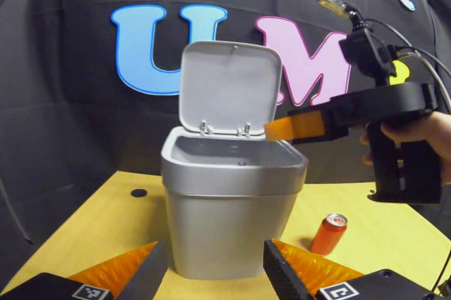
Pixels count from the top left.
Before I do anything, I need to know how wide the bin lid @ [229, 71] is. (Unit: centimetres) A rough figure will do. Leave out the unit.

19

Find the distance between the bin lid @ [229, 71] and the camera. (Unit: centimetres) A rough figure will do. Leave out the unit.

39

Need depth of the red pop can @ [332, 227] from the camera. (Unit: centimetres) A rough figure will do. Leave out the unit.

39

